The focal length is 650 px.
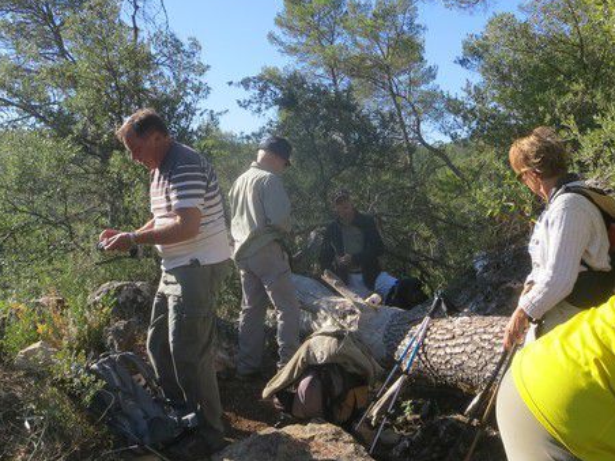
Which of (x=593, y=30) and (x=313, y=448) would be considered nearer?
(x=313, y=448)

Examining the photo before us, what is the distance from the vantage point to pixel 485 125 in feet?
27.7

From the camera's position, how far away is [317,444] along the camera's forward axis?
3462mm

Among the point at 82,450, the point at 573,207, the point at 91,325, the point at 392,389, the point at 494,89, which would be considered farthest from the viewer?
the point at 494,89

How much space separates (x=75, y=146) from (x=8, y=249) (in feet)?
4.52

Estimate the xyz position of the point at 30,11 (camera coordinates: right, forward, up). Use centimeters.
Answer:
(-422, 1010, 335)

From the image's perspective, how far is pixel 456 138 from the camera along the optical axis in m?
9.53

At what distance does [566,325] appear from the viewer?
65.8 inches

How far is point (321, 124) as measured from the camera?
9879 mm

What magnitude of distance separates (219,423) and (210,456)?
174 mm

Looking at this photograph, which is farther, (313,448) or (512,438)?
(313,448)

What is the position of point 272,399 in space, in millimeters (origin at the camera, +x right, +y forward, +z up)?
(-230, 4452, -1141)

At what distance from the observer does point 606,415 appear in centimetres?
147

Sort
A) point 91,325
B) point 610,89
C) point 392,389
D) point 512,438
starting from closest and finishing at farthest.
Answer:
point 512,438 < point 392,389 < point 91,325 < point 610,89

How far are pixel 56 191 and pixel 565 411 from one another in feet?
23.1

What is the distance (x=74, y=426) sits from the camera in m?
3.26

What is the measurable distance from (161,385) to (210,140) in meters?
4.64

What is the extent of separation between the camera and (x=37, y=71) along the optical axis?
799cm

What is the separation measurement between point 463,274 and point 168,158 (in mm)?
4692

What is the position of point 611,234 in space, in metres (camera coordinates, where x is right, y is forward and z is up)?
(1.20, 2.51, -0.02)

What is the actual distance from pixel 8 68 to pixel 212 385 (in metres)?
5.92

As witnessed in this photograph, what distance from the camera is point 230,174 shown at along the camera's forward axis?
13.9 metres
